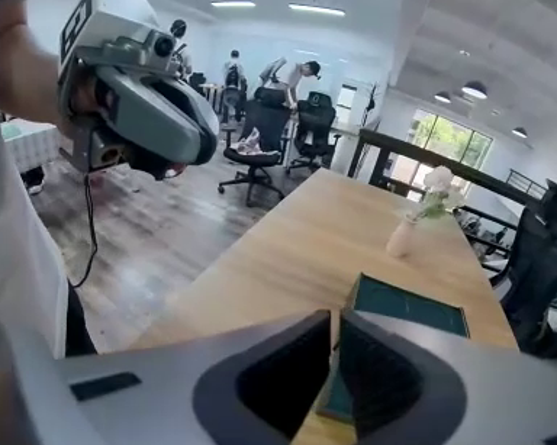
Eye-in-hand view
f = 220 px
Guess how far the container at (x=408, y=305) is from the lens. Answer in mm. roughly 366 millimetres
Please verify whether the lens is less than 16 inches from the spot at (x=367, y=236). no
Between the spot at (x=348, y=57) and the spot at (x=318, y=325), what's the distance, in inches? roughly 219.6 inches
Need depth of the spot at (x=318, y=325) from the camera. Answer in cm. roughly 9.4 centimetres
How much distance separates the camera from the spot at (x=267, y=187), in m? roughly 2.390 metres
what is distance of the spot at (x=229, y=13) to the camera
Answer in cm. roughly 425.5 centimetres
